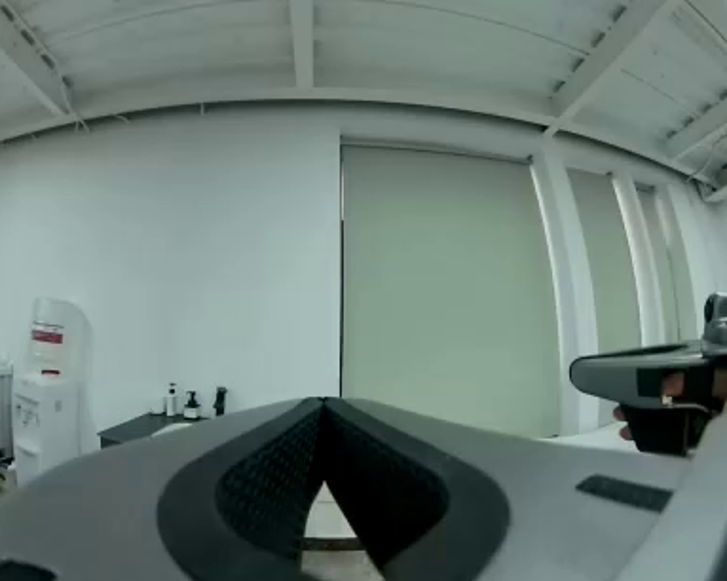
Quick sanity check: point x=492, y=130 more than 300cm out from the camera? No.
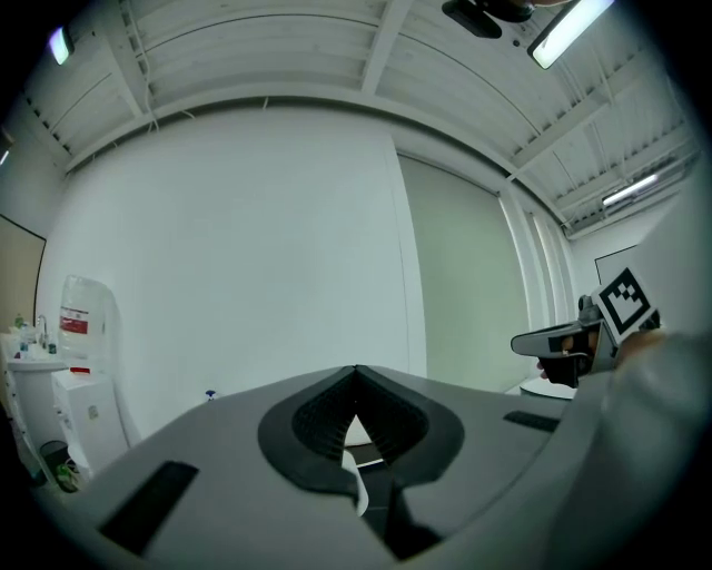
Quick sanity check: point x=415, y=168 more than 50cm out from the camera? Yes.
